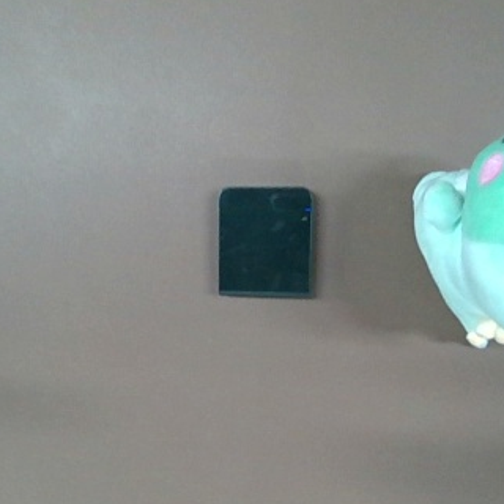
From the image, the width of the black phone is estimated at 73 mm.
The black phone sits 470 mm from the camera.
